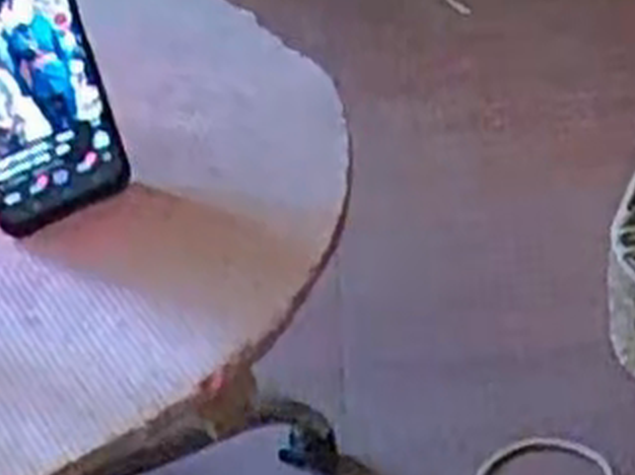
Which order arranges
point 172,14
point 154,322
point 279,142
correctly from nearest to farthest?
1. point 154,322
2. point 279,142
3. point 172,14

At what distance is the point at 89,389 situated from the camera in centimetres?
61.3

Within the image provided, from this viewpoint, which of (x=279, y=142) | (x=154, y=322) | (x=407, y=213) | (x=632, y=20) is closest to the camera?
(x=154, y=322)

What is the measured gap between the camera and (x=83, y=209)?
0.707 m

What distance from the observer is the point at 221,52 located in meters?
0.808

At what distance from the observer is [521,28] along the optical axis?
4.986 ft

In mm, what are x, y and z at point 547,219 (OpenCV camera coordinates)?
(228, -17, 1291)

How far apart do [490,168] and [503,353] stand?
195mm

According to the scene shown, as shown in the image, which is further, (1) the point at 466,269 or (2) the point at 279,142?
(1) the point at 466,269

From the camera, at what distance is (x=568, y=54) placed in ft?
5.047

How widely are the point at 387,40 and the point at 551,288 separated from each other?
0.373m

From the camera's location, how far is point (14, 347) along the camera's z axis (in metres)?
0.630

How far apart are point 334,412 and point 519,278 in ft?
0.999

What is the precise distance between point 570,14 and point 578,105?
0.823ft

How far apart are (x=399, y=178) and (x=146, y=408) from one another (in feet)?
2.280

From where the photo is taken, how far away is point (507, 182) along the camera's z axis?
4.203 feet

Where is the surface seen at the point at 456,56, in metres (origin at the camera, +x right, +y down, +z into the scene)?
(0.160, -0.209, 1.491)

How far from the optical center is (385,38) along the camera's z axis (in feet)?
4.886

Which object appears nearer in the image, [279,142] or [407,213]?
[279,142]

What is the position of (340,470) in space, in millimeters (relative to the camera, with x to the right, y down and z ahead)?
(19, 183, 1051)

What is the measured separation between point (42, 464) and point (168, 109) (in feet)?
0.836

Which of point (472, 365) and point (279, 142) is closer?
point (279, 142)

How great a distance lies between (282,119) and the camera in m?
0.762
